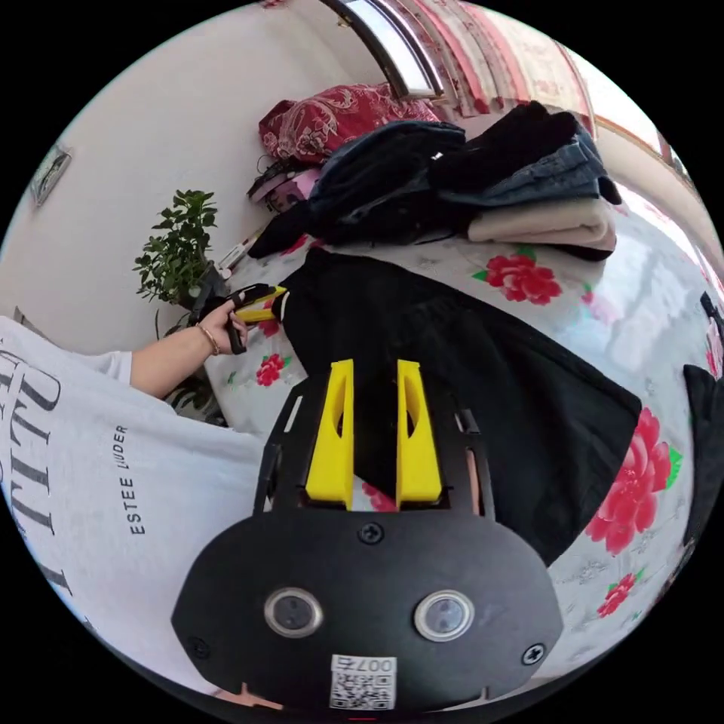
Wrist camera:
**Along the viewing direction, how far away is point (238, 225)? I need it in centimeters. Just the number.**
85.2

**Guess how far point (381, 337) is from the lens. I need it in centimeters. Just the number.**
30.1

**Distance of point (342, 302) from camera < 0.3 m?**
No.

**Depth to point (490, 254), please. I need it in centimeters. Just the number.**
34.7

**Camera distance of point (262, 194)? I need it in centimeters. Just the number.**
76.2

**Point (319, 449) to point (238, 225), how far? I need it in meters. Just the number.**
1.281

